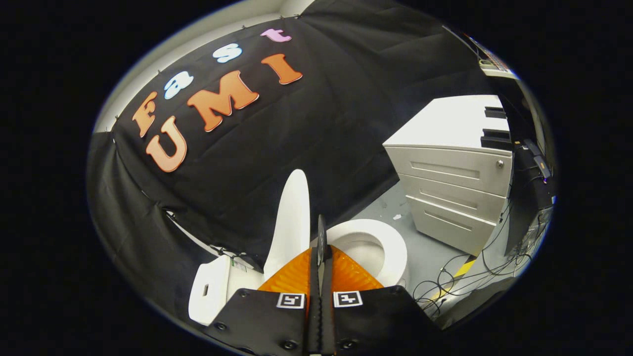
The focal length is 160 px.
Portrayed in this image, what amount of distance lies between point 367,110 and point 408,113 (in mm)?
456

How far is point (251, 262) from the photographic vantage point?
1308 millimetres

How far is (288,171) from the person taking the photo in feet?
3.641

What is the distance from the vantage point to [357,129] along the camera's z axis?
1.189 metres

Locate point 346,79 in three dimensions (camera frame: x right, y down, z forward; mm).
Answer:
(197, -903, 987)

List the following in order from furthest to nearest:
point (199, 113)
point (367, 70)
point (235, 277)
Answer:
point (367, 70) → point (199, 113) → point (235, 277)

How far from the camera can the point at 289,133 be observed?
101.7 cm

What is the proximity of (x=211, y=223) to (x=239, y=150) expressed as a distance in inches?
28.79

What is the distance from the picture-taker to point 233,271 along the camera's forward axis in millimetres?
416

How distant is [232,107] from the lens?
31.45 inches

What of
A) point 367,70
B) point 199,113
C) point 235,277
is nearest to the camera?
point 235,277

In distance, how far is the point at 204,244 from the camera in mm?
1009

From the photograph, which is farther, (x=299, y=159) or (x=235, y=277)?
(x=299, y=159)

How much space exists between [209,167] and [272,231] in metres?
0.771

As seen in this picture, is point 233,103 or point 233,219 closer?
point 233,103

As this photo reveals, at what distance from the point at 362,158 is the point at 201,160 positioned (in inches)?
48.63

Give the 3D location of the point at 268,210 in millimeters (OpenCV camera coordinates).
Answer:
(-403, 265, 1162)

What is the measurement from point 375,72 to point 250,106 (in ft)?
3.449

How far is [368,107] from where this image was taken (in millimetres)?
1120

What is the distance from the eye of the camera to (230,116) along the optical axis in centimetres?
82.1

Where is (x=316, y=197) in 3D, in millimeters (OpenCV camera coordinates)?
(-35, 157, 1267)

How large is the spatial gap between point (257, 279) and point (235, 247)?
95.8 centimetres

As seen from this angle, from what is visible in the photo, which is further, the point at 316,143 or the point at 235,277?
the point at 316,143
